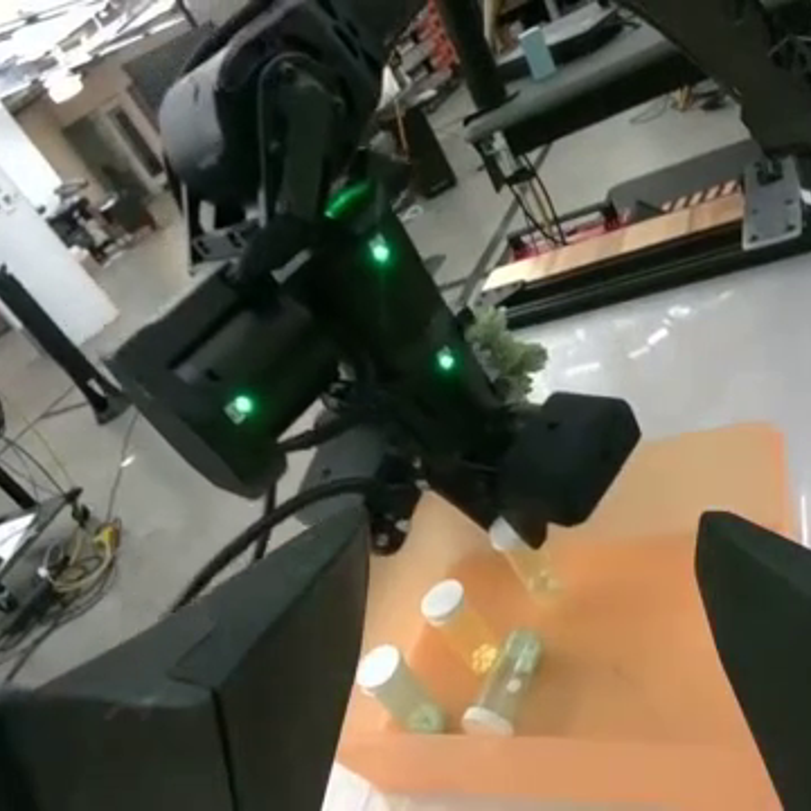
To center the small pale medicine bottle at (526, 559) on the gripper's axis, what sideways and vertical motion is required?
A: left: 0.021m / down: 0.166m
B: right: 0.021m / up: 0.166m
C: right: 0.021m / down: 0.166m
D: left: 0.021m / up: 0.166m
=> C: right: 0.021m / down: 0.166m
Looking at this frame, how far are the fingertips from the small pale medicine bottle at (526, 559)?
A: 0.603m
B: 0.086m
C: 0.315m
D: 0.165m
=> C: 0.315m
